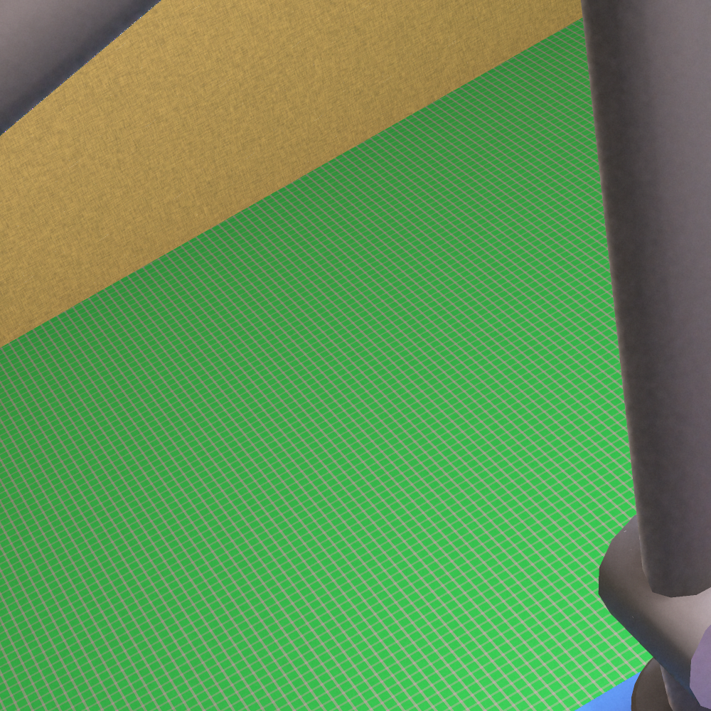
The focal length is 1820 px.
Operator: Estimate the distance from the camera to the spot at pixel <653, 608>. Reply in plain English.
Robot: It's roughly 116.0 centimetres from the lens.
Operator: What is the depth value of the spot at pixel <670, 143>? Reply in plain English.
Robot: The camera is 95.9 centimetres from the spot at pixel <670, 143>.
Operator: Which one is more in the foreground, the spot at pixel <303, 173> or the spot at pixel <289, 435>? Reply in plain English.
Robot: the spot at pixel <289, 435>
Operator: How much distance separates the camera from the spot at pixel <645, 692>? Reply in plain English.
Robot: Roughly 125.9 centimetres from the viewpoint.
Operator: Can you tell how far the spot at pixel <703, 481> is from the camera? Reply in plain English.
Robot: About 108.7 centimetres from the camera.
